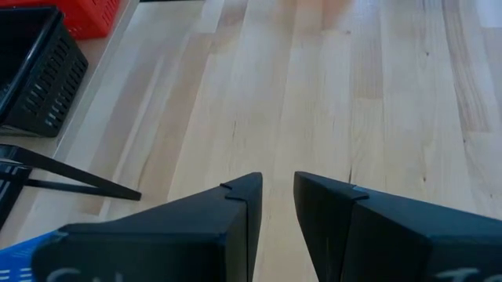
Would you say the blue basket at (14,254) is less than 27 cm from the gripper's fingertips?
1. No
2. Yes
1.

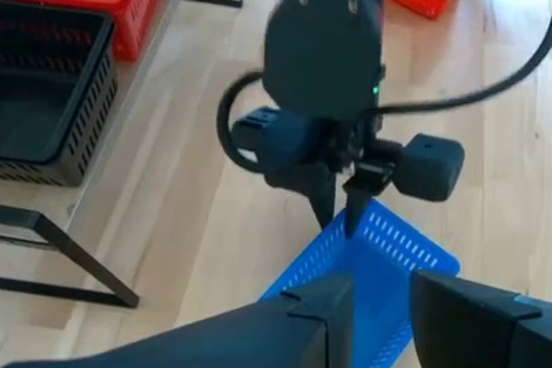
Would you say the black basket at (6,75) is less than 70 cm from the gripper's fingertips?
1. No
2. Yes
2.

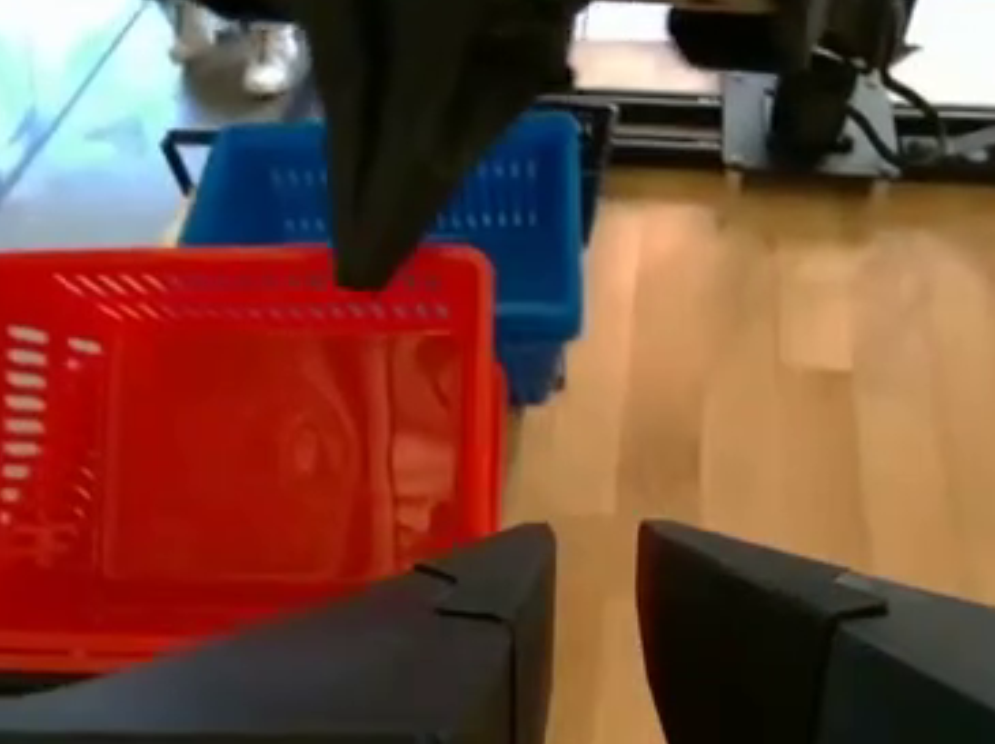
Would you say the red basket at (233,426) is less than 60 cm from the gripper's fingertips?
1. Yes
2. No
1.

